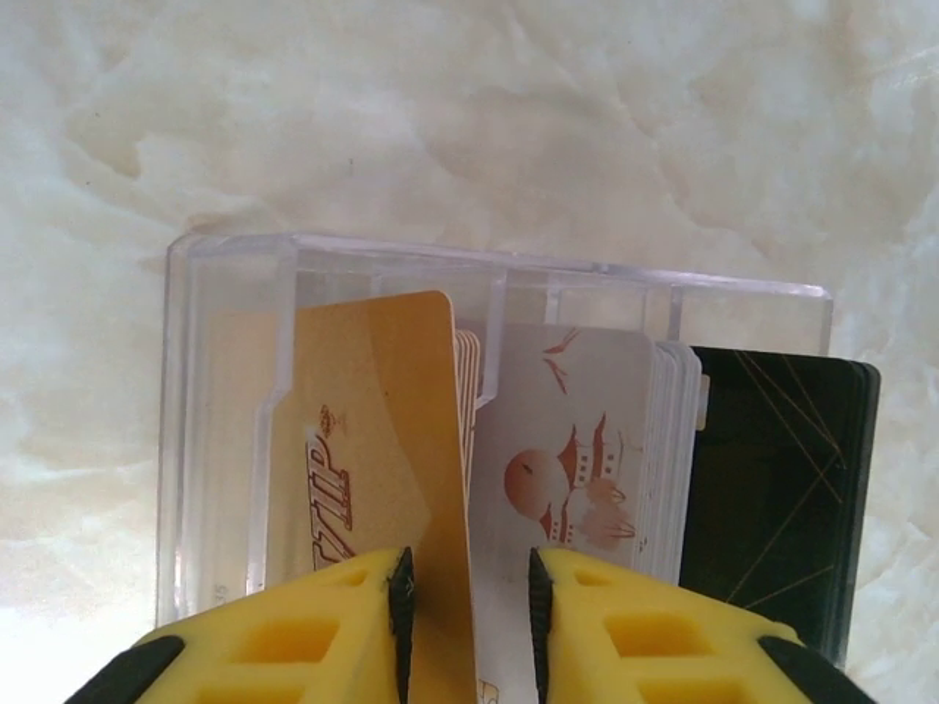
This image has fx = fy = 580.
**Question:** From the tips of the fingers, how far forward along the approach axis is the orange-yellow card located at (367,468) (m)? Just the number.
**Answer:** 0.008

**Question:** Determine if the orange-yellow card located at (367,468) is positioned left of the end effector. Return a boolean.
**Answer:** True

